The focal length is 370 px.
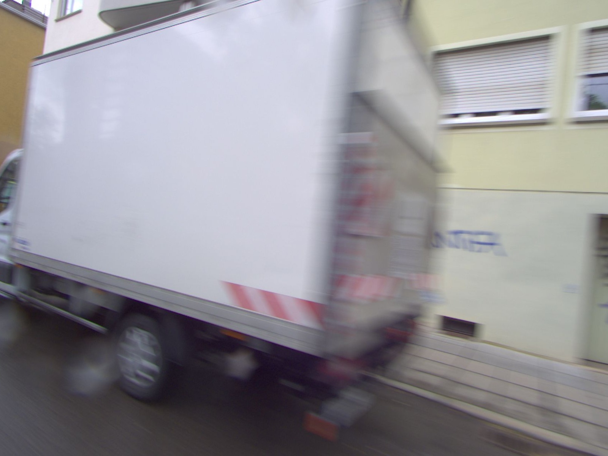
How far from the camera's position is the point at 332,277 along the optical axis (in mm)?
2135

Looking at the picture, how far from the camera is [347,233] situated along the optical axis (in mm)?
2098

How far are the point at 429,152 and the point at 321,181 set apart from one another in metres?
1.62

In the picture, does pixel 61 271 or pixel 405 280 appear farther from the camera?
pixel 61 271

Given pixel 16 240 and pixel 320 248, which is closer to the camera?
pixel 320 248

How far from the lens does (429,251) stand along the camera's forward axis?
3490 mm

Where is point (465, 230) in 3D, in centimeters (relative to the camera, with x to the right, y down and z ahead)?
(291, 5, 663)

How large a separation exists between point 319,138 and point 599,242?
594 centimetres

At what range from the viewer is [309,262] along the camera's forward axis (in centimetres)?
225

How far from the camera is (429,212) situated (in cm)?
327

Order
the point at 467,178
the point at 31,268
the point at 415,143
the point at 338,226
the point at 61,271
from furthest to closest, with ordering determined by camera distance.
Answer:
the point at 467,178 → the point at 31,268 → the point at 61,271 → the point at 415,143 → the point at 338,226

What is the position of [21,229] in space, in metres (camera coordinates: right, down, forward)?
(-3.17, 0.02, 4.34)

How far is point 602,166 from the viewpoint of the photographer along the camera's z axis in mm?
5677

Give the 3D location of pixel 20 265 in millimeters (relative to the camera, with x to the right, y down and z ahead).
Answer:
(-3117, 396, 4247)

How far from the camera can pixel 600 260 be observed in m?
5.84

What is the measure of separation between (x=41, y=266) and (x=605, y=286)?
778cm

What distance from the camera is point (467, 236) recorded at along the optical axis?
21.7ft

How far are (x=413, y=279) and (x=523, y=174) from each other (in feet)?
14.2

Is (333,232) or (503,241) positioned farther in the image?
(503,241)

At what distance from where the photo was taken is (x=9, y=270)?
4553mm

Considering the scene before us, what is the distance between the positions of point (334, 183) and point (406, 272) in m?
1.13

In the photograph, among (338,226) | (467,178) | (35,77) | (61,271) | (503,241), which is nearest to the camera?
(338,226)

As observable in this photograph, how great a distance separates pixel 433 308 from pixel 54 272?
12.1 feet
